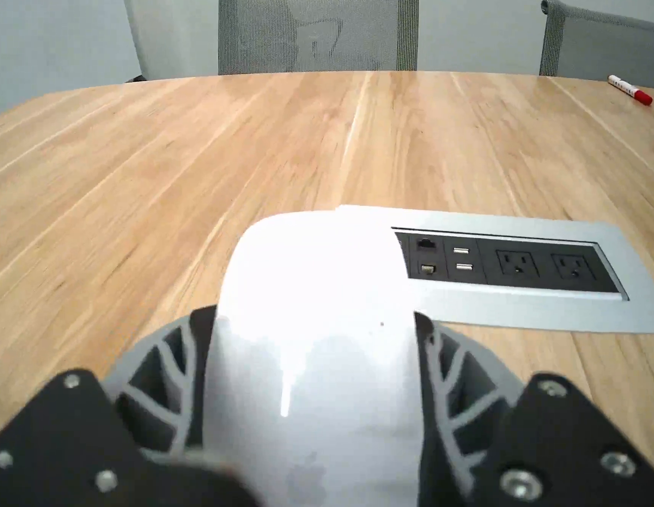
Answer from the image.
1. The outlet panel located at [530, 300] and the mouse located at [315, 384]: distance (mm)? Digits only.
204
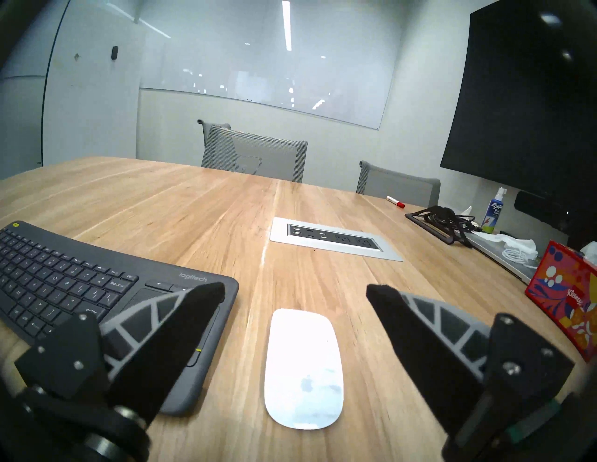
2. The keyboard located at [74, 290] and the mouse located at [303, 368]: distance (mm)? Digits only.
204
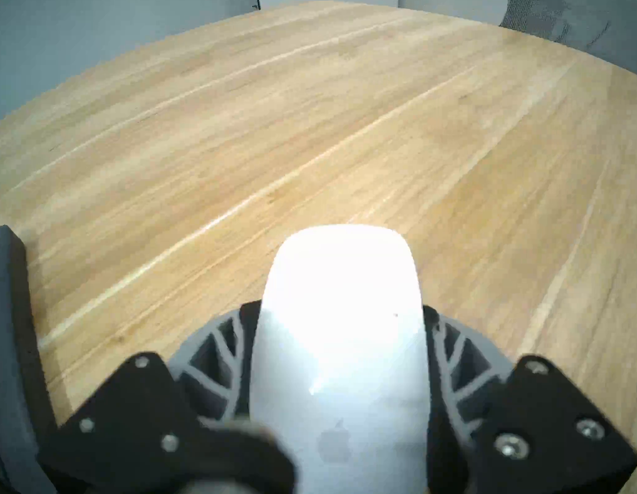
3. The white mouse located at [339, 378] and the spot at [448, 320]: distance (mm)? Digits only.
42
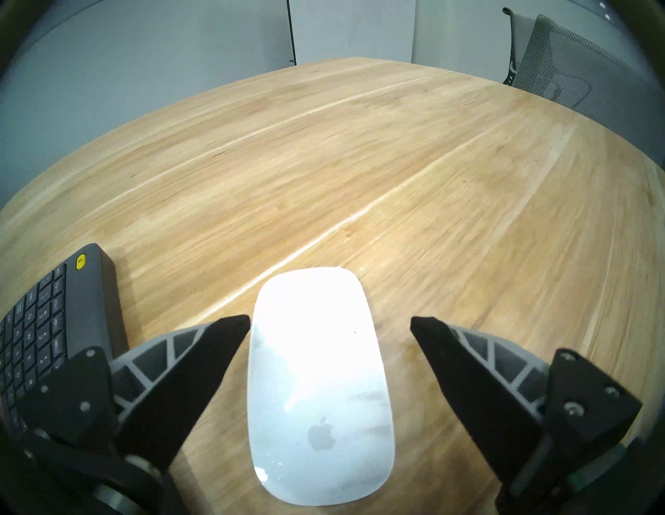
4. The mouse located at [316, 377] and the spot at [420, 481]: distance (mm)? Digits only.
61
